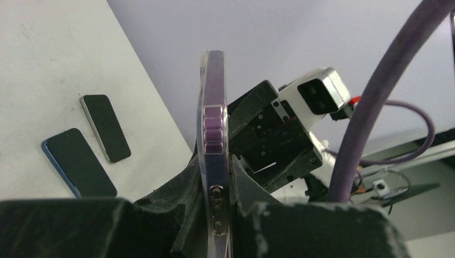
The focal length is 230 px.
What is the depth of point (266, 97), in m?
0.249
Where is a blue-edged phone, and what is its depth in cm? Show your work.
Pixel: (79, 162)
Edge pixels: (63, 178), (96, 158)
Apparent size = √((96 − 63)² + (178 − 158)²) = 39 px
Actual size ≈ 6.7 cm
Depth = focal length × actual size ÷ apparent size = 230 × 6.7 ÷ 39 = 39.5 cm
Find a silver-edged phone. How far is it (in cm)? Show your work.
Pixel: (105, 128)
Edge pixels: (92, 94), (120, 160)
Apparent size = √((120 − 92)² + (160 − 94)²) = 72 px
Actual size ≈ 14.5 cm
Depth = focal length × actual size ÷ apparent size = 230 × 14.5 ÷ 72 = 46.3 cm
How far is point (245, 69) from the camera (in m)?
0.758
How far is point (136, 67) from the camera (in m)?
0.688
